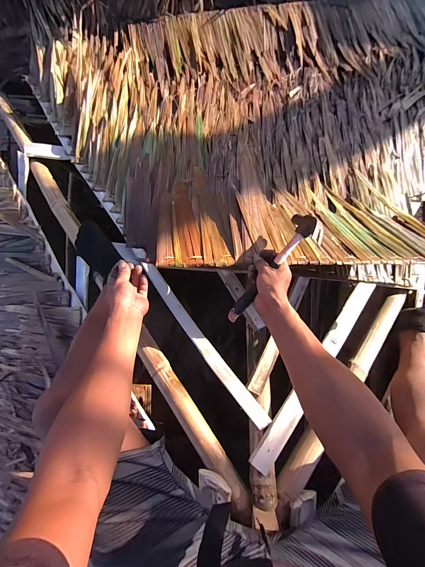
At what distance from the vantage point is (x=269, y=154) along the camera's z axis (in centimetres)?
97.8

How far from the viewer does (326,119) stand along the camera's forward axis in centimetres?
108.1

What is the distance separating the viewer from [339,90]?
117.6 cm

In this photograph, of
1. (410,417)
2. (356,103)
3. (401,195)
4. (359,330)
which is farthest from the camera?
(356,103)

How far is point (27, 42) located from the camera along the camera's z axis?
129.8cm

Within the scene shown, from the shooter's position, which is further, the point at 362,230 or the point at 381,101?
the point at 381,101

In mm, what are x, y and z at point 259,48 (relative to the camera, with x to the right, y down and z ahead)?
(238, -1181, 1288)

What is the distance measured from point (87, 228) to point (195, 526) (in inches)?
27.88

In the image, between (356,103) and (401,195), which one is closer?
(401,195)

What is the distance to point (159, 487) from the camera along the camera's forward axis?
0.39 m

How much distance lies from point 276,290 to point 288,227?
24.5cm

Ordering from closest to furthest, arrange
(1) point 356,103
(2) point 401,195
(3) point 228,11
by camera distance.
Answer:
1. (2) point 401,195
2. (1) point 356,103
3. (3) point 228,11

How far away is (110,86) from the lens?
108.8 cm

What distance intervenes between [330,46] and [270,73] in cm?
34.5

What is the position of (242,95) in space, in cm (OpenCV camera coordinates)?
(13.4, -84.5, 115.3)

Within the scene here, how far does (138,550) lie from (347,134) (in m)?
1.36

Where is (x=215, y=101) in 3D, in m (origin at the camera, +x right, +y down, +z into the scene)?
(0.013, -0.784, 1.108)

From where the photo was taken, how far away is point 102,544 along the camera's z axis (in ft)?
1.11

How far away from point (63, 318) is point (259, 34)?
162.2 centimetres

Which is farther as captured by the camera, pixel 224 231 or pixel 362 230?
pixel 362 230

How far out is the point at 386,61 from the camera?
1225 millimetres

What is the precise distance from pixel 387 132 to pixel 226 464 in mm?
1334

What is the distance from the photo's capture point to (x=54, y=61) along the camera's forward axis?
3.965 feet
